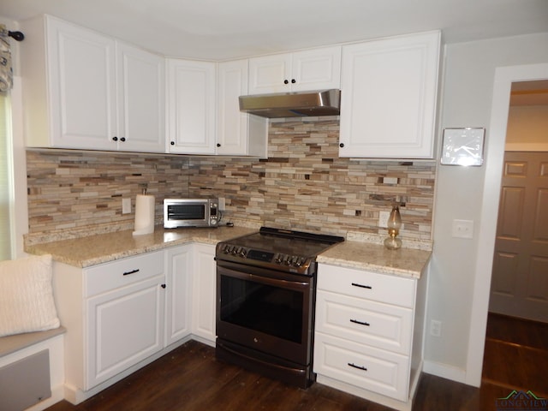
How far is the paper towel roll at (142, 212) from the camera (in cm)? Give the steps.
Edge pixels: (146, 194), (142, 235)
True size ≈ 30.8 cm
Apparent size = √((146 - 142)² + (235 - 194)²) = 41 px
Focal length ≈ 360 px
Depth = focal length · true size / apparent size = 360 · 30.8 / 41 = 270.4 cm
